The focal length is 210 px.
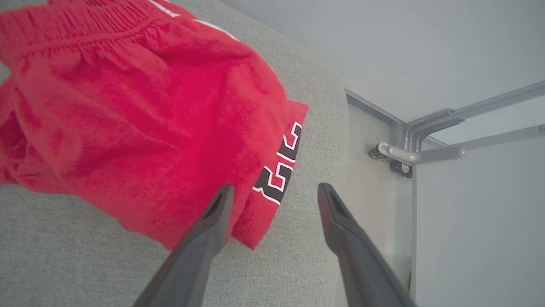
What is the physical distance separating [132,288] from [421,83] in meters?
0.824

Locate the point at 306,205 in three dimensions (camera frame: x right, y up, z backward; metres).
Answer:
(0.041, -0.063, -0.245)

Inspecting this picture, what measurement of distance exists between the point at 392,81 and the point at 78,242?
0.794 m

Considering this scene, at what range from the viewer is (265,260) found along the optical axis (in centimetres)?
20.7

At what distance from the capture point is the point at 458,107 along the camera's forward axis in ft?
2.189

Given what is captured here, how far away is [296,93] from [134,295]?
25.7 centimetres

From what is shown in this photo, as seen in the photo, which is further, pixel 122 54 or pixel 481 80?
pixel 481 80

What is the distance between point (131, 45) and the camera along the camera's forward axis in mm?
135

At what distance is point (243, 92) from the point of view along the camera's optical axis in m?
0.155

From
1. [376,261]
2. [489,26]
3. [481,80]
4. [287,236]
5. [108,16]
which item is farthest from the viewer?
[481,80]

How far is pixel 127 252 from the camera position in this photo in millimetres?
154

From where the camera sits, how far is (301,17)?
509 millimetres

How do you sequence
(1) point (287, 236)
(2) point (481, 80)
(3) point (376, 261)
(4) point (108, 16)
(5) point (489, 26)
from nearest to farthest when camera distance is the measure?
1. (3) point (376, 261)
2. (4) point (108, 16)
3. (1) point (287, 236)
4. (5) point (489, 26)
5. (2) point (481, 80)

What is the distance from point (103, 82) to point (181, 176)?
0.250 feet

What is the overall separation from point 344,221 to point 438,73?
28.94 inches

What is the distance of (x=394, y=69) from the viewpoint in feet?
2.024

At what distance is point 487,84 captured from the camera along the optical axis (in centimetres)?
59.1

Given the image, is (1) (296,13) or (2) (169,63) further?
(1) (296,13)

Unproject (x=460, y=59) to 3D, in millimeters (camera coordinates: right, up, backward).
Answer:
(501, 241, -534)

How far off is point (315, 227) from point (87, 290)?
0.210 meters

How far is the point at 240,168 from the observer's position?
13.5 centimetres

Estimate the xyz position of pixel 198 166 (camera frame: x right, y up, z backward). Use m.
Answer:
(-0.051, -0.011, -0.145)

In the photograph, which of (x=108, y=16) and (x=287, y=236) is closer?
(x=108, y=16)
